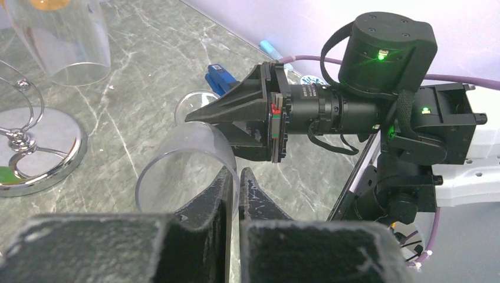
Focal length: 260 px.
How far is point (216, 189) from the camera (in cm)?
10.7
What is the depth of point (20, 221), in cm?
31.6
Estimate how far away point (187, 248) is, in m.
0.045
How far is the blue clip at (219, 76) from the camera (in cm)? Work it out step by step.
Actual size ≈ 4.8 cm
Edges: (210, 86), (226, 70)
Size in pixels = √((226 − 210)² + (86 − 70)²) = 23 px
Distance from the camera = focal length × actual size / size in pixels = 260 × 4.8 / 23 = 54.3 cm
